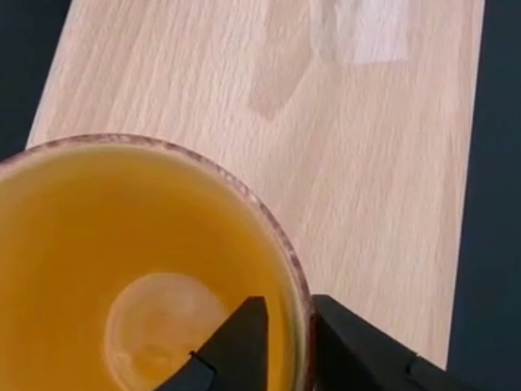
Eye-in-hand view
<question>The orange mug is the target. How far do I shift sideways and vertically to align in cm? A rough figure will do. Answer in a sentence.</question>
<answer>The end effector points straight at the orange mug after shifting 5 centimetres to the left and 0 centimetres up.</answer>
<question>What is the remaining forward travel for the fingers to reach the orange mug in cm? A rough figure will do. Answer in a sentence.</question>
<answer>Only counting the approach direction, the orange mug is forward of the fingertip plane by 3 centimetres.</answer>
